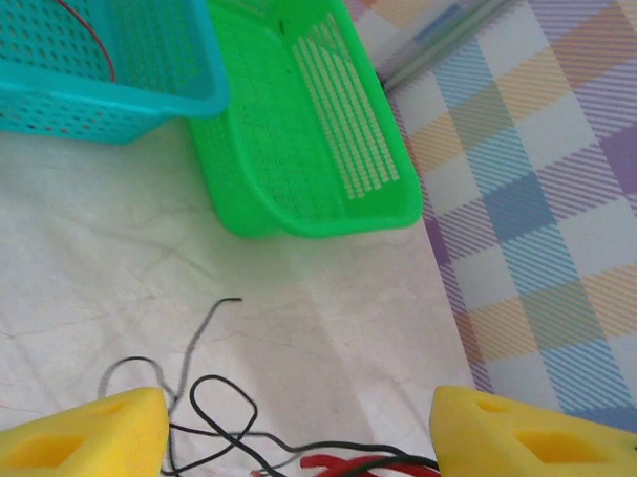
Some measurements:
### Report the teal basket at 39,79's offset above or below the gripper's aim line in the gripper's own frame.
It's 6.1 centimetres up.

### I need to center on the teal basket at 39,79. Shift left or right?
The answer is left.

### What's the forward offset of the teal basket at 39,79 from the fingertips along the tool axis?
16.5 centimetres.

